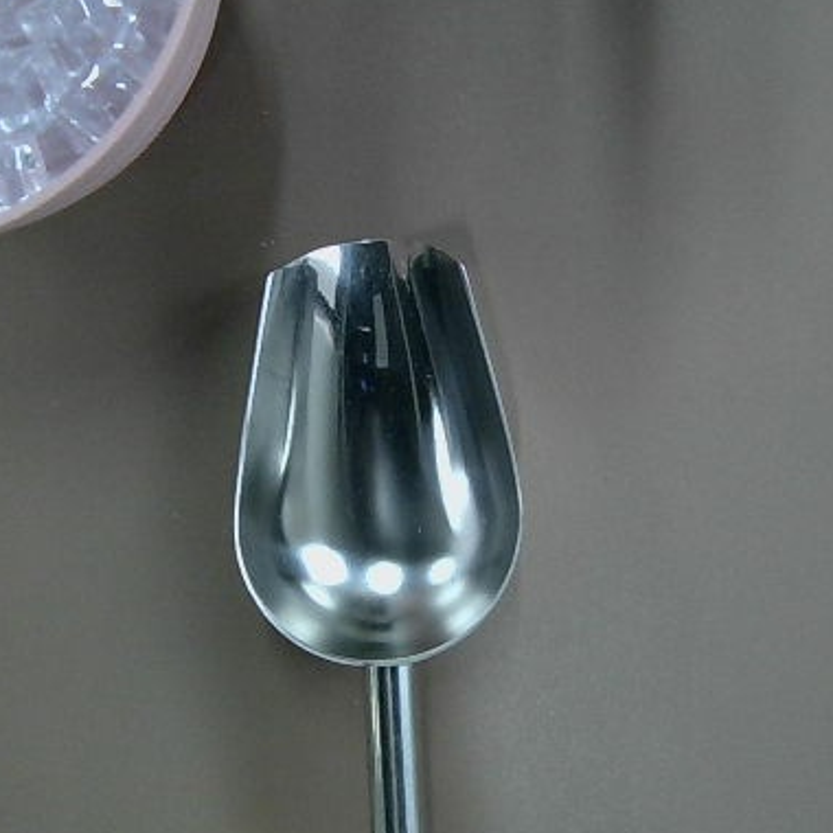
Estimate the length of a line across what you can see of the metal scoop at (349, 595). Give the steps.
True size ≈ 8.2 cm
Endpoints: (253, 595), (498, 595)
Size in pixels = 498 - 253 = 245 px
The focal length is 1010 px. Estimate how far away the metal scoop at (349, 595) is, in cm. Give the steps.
Depth = focal length * true size / size in pixels = 1010 * 8.2 / 245 = 33.8 cm
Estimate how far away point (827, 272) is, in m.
0.364
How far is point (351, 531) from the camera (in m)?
0.345
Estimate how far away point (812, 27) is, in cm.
35.6
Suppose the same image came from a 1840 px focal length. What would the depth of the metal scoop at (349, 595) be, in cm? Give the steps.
Depth = focal length * true size / size in pixels = 1840 * 8.2 / 245 = 61.6 cm
